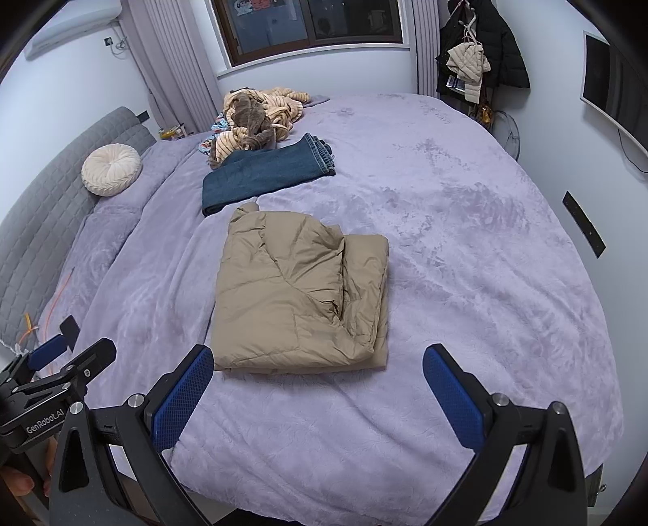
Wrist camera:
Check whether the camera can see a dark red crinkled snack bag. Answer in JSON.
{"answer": false}
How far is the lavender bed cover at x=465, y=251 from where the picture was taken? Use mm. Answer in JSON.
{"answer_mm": 460}
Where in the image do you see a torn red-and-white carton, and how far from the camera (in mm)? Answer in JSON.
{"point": null, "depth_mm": null}
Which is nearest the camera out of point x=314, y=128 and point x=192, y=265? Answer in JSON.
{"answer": "point x=192, y=265"}
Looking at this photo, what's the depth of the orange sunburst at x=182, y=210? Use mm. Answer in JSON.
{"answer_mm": null}
